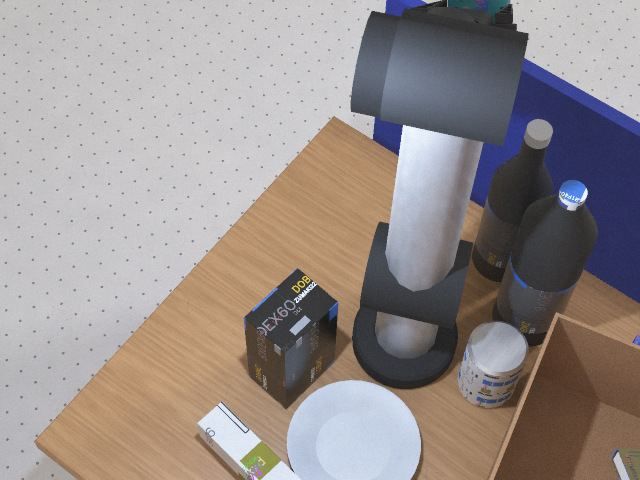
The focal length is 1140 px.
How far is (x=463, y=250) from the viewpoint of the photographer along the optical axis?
130.2 cm

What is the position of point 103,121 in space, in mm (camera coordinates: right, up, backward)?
(-482, 264, -2543)

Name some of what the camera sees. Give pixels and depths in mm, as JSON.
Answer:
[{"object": "can", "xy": [492, 364], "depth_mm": 1367}]

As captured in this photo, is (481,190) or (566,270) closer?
(566,270)

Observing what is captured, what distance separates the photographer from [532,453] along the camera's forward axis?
142.4 cm

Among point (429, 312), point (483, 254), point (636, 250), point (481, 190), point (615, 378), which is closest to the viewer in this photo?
point (429, 312)

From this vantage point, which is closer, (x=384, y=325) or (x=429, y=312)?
(x=429, y=312)

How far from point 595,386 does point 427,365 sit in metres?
0.21

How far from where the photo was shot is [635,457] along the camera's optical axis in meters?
1.26

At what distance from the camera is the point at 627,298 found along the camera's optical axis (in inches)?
60.60

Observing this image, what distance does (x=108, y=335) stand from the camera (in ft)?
7.48

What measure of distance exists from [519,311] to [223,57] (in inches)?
55.01

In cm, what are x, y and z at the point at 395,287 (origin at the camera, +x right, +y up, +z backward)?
(8.6, -5.4, -129.4)

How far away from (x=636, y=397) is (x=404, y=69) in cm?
63.3

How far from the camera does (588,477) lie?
1.41 metres

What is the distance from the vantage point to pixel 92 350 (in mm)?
2264

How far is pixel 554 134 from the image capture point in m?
1.62

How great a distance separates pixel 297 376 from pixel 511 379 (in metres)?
0.26
